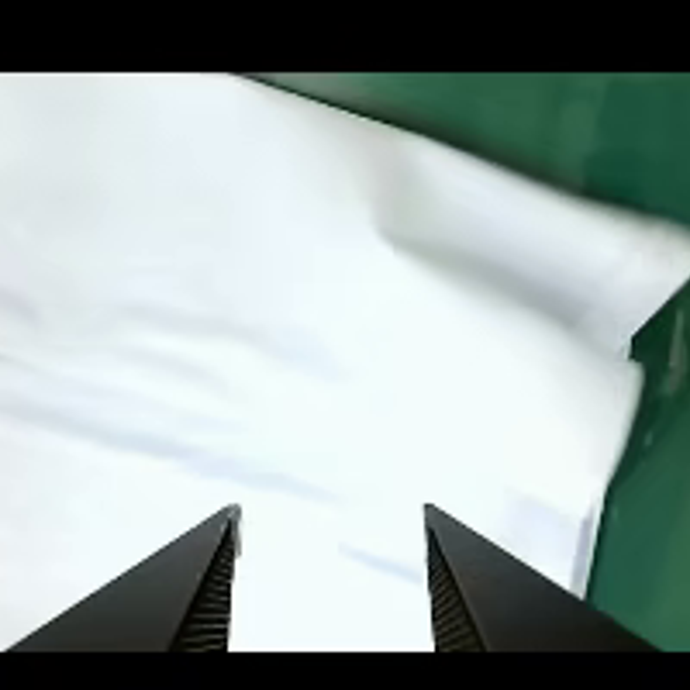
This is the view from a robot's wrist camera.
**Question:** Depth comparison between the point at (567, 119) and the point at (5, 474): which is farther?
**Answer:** point at (5, 474)

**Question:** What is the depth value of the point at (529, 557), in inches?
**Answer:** 12.2

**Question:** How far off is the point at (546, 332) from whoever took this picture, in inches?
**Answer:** 11.5

